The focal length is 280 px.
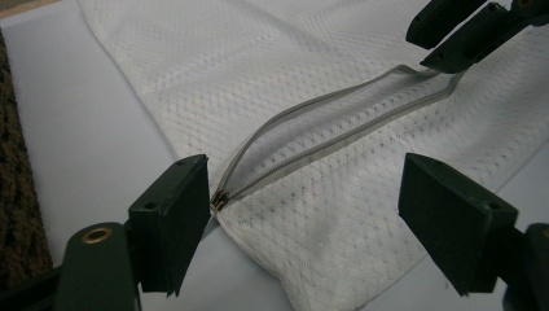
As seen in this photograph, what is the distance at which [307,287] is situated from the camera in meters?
0.119

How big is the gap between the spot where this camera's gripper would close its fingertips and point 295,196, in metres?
0.035

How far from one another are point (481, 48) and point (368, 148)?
0.074 metres

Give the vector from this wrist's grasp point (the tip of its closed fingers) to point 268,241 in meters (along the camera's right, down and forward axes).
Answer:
(-0.012, 0.033, 0.019)

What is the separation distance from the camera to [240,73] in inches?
8.38

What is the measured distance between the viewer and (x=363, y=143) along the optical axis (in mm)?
164

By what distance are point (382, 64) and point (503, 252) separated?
0.174 m

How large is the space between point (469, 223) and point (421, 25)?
13.9 centimetres

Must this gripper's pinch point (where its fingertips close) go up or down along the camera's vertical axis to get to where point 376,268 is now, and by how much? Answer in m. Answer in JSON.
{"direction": "down", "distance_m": 0.042}

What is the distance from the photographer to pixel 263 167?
6.23 inches

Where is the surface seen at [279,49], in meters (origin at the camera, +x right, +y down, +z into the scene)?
(0.003, -0.086, 0.229)

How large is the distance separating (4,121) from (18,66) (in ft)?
0.338

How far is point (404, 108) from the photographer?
0.177 m

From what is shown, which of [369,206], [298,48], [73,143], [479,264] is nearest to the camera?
[479,264]

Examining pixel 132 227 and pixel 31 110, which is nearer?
pixel 132 227

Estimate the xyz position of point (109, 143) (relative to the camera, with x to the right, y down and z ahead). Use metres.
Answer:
(-0.106, -0.008, 0.179)

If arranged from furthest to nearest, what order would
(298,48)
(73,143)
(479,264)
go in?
1. (298,48)
2. (73,143)
3. (479,264)

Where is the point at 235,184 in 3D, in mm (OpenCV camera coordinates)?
(-22, 16, 153)

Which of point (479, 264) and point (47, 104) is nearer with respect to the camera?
point (479, 264)

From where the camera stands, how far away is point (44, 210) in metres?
0.151

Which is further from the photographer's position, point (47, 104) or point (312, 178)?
point (47, 104)

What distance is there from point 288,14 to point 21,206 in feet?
0.798

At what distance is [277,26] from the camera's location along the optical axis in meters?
0.252

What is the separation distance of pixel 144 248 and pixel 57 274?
1.8 centimetres

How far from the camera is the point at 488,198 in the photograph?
6.7 cm

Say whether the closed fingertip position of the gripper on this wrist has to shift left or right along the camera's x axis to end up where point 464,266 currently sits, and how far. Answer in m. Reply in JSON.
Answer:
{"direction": "right", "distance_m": 0.037}

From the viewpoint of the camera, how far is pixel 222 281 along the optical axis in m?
0.123
